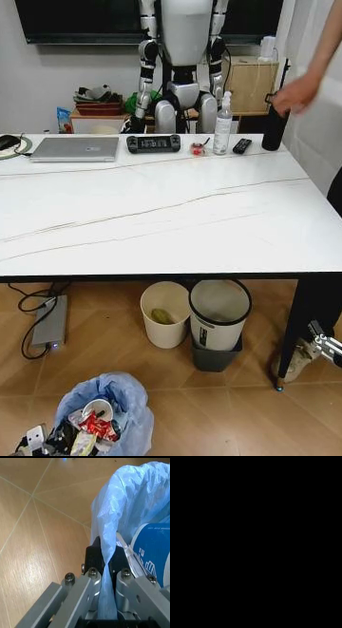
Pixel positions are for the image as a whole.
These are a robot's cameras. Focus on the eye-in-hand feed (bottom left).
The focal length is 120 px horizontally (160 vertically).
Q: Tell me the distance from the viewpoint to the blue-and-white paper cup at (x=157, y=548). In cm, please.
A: 12.8 centimeters
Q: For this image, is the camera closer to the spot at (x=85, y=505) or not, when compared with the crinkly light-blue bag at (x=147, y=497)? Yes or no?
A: no
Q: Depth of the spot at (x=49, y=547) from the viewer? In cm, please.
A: 39.1 centimeters
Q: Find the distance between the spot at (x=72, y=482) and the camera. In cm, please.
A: 48.2 centimeters
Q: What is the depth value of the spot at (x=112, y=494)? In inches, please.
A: 4.2 inches
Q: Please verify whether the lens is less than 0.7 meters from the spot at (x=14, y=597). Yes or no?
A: yes
